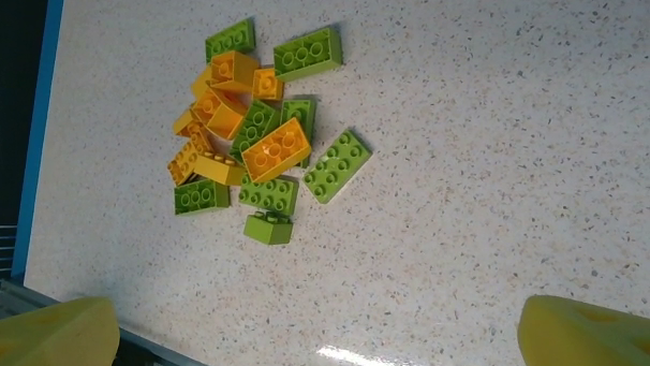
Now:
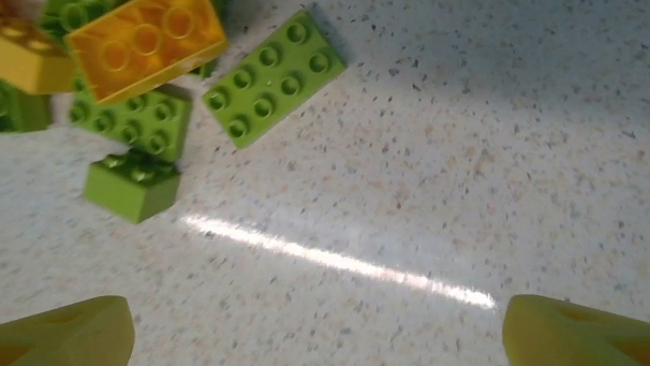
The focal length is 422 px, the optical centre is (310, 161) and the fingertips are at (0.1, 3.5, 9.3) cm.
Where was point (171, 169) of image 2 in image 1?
[287, 220]
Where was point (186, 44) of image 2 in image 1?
[291, 150]
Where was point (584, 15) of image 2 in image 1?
[482, 109]
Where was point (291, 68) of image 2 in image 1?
[342, 156]
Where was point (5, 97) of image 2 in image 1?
[210, 191]
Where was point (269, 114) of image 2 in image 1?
[333, 181]
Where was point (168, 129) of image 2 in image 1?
[286, 197]
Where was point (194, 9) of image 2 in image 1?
[295, 134]
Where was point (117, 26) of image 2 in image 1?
[262, 146]
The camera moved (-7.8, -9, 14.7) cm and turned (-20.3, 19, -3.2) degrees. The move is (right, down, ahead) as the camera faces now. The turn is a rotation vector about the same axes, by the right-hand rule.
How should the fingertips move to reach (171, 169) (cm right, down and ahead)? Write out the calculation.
Match in image 1: (287, 220)
Lens distortion: small
Without the rotation = (287, 220) rotated by (20.3, -19, 3.2) degrees = (136, 60)
Parallax in y = 60 - 169 = -109 px
Pixels from centre = 60 - 161 = -101 px
Depth = (focal length * move down - pixels from centre * move ahead) / parallax = (422 * (-9) - (-101) * 14.7) / (-109) = (-3798 - (-1484.7)) / (-109) = -2313.3 / (-109) = 21.2 cm
Right of the camera = (x - centre x) * depth / focal length = (171 - 310) * 21.2 / 422 = -7.0 cm
Down from the camera = (y - centre y) * depth / focal length = (169 - 161) * 21.2 / 422 = 0.4 cm
Offset = (right, down, depth) - fingertips = (-7.0, 0.4, 21.2) - (0.1, 3.5, 9.3) = (-7.1, -3.1, 11.9) cm
Is that point where the fingertips would close? no
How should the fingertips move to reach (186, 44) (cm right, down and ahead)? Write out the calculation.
Match in image 1: (291, 150)
Lens distortion: small
Without the rotation = (291, 150) rotated by (20.3, -19, 3.2) degrees = (139, -22)
Parallax in y = -22 - 44 = -66 px
Pixels from centre = -22 - 161 = -183 px
Depth = (focal length * move down - pixels from centre * move ahead) / parallax = (422 * (-9) - (-183) * 14.7) / (-66) = (-3798 - (-2690.1)) / (-66) = -1107.9 / (-66) = 16.8 cm
Right of the camera = (x - centre x) * depth / focal length = (186 - 310) * 16.8 / 422 = -4.9 cm
Down from the camera = (y - centre y) * depth / focal length = (44 - 161) * 16.8 / 422 = -4.7 cm
Offset = (right, down, depth) - fingertips = (-4.9, -4.7, 16.8) - (0.1, 3.5, 9.3) = (-5.0, -8.2, 7.5) cm
Is that point where the fingertips would close? no
